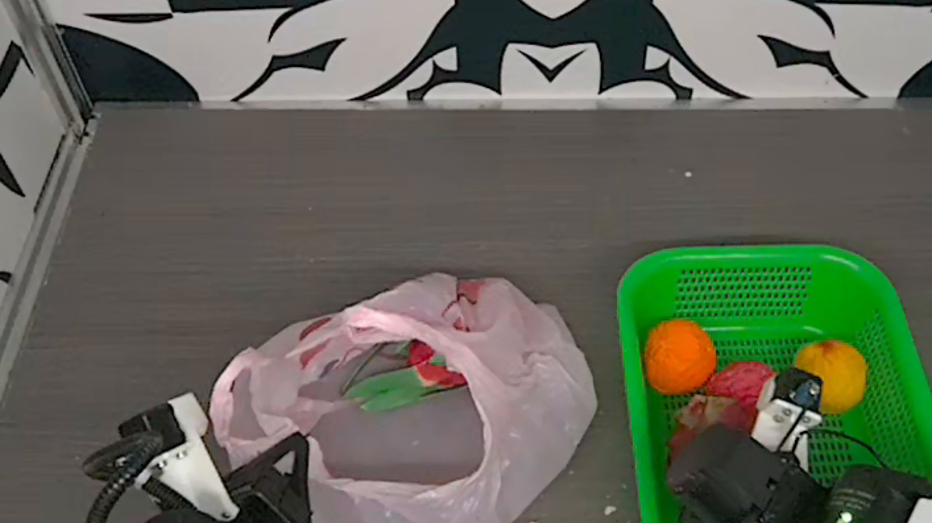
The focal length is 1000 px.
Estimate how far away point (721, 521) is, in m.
0.658
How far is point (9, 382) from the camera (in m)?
1.035
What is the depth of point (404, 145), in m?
1.280
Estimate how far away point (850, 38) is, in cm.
122.5
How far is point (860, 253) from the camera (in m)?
0.980
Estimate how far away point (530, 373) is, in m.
0.869
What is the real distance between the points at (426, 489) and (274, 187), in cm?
57.2
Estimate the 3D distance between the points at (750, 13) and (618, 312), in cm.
45.8
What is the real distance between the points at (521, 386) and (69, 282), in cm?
58.1
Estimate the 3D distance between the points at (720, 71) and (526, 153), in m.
0.267
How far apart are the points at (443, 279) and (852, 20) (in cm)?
61.8
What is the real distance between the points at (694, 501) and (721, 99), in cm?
73.4
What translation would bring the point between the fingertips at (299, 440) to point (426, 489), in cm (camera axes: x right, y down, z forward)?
9.8, 3.6, -0.7
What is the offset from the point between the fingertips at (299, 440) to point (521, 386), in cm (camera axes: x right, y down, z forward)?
17.2, -2.9, 7.0
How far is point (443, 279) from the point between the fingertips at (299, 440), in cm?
22.5
